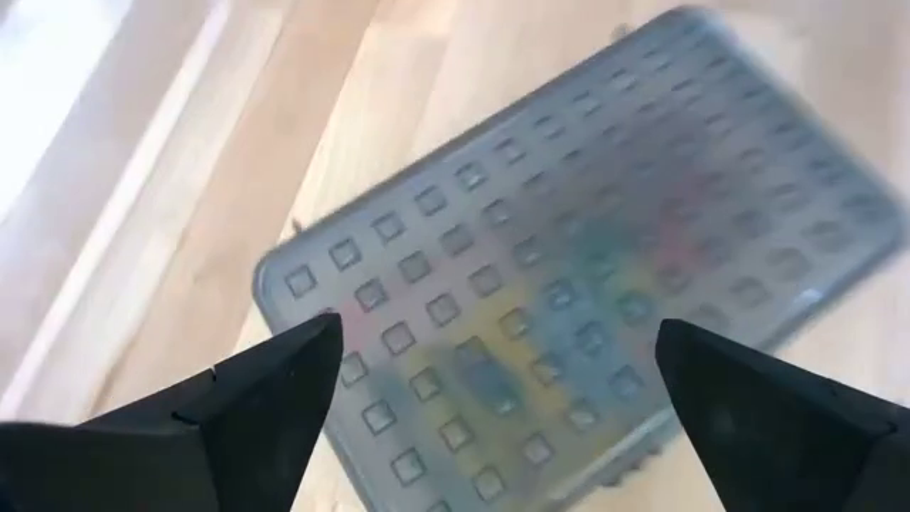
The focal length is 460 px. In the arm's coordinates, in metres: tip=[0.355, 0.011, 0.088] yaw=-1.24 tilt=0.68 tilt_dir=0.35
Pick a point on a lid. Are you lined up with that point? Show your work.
Lid: at (597, 270)
Spot straight below the gripper: (495, 358)
Offset right in the image ≈ 0.033 m
Offset up in the image ≈ 0.027 m
Image right, in the arm's axes = (cos(yaw), sin(yaw)) = (cos(-1.24), sin(-1.24)) = (0.325, -0.946)
Image up, in the arm's axes = (-sin(yaw), cos(yaw)) = (0.946, 0.325)
Move = offset right × image right + offset up × image up = 0.033 × (0.325, -0.946) + 0.027 × (0.946, 0.325) = (0.036, -0.022) m
Target = tip + move = (0.355, 0.011) + (0.036, -0.022) = (0.391, -0.011) m
Length of the move = √(0.036² + (-0.022)²) = 0.042 m
Lined up (within 0.02 m)? 0.042 ≥ 0.02, so no
